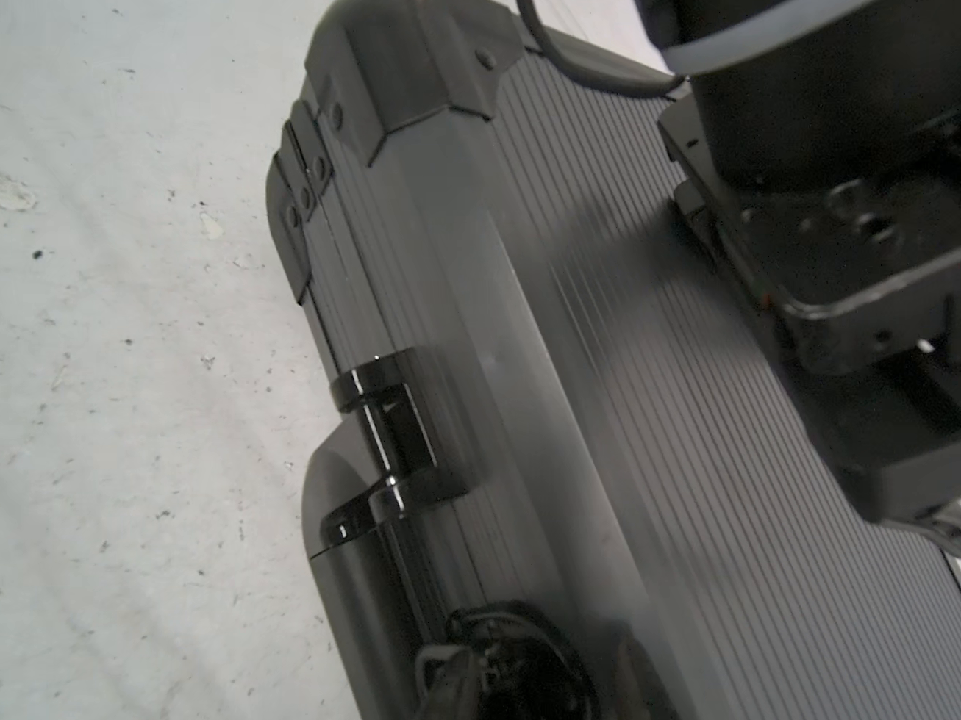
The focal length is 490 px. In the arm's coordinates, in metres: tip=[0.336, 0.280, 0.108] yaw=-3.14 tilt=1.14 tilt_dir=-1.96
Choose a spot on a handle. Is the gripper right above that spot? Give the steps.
Handle: at (348, 562)
Going straight down, the gripper lands at: (575, 677)
Error right in the picture ≈ -0.029 m
Error up in the picture ≈ 0.025 m
Picture right, in the arm's axes = (cos(yaw), sin(yaw)) = (cos(-3.14), sin(-3.14)) = (-1.000, -0.002)
Picture up, in the arm's axes = (-sin(yaw), cos(yaw)) = (0.002, -1.000)
Move = error right × picture right + error up × picture up = -0.029 × (-1.000, -0.002) + 0.025 × (0.002, -1.000) = (0.029, -0.025) m
New position = tip + move = (0.336, 0.280) + (0.029, -0.025) = (0.365, 0.255) m
Distance to move = √(0.029² + (-0.025)²) = 0.038 m
Lined up (within 0.02 m)? 0.038 ≥ 0.02, so no
